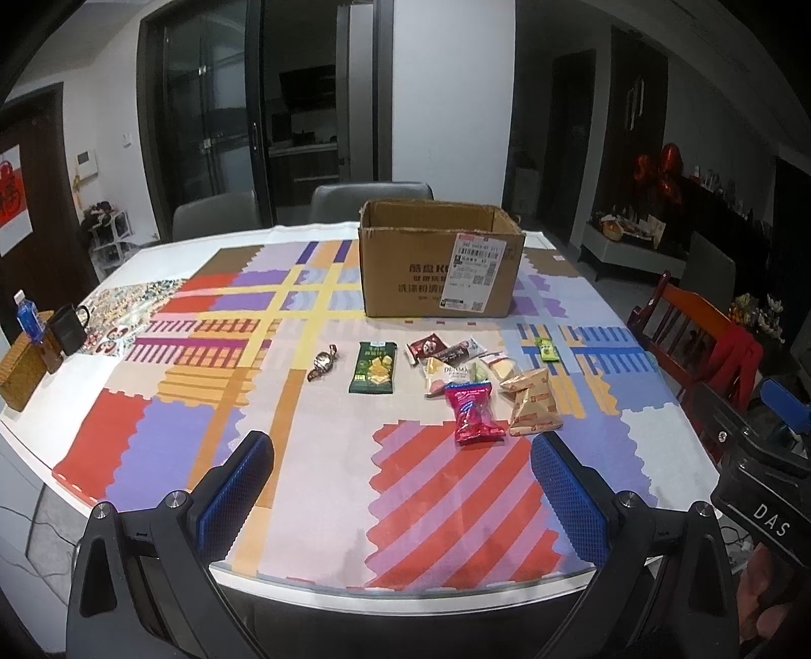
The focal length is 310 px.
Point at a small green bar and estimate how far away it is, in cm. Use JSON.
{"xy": [546, 349], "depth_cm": 43.1}
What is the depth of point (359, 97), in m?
1.270
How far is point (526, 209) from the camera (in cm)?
335.2
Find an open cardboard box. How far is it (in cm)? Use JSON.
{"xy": [439, 271], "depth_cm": 44.2}
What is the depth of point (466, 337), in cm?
46.6
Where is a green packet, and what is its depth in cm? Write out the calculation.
Position in the image: (373, 368)
Edges: (355, 366), (394, 369)
Span in the image = sqrt((394 - 355)^2 + (369 - 366)^2) = 39 px
True span ≈ 5.1 cm
Depth = focal length * true span / span in the image = 310 * 5.1 / 39 = 40.5 cm
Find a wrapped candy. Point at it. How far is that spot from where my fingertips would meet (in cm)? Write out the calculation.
Where the fingertips would meet: pixel (401, 425), depth ≈ 13.1 cm
Wrapped candy: pixel (323, 361), depth ≈ 40.2 cm
Ahead = object depth - fingertip depth = 40.2 - 13.1 = 27.1 cm
Right of the fingertips ≈ -10.3 cm
Down from the fingertips ≈ -1.2 cm
Total distance = sqrt(ahead^2 + right^2 + down^2) = sqrt(27.1^2 + (-10.3)^2 + (-1.2)^2) = 29.0 cm
